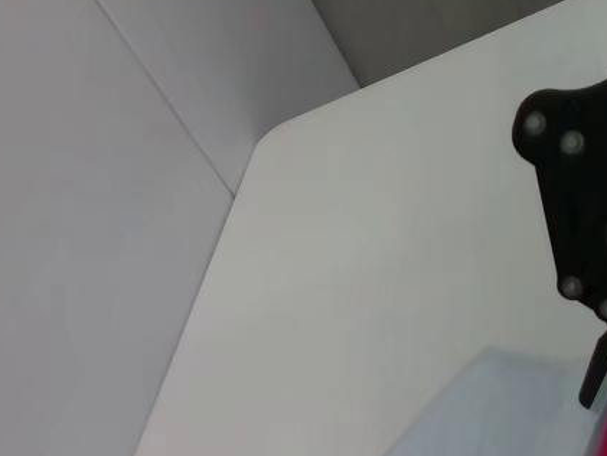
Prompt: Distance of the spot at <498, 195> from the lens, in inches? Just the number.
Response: 20.5

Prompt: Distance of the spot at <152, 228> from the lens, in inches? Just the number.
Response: 23.9

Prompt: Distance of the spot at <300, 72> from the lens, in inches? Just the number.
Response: 35.7

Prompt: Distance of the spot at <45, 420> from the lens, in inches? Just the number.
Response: 18.9

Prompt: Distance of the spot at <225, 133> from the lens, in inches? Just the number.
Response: 28.6

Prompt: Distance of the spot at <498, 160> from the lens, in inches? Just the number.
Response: 21.5

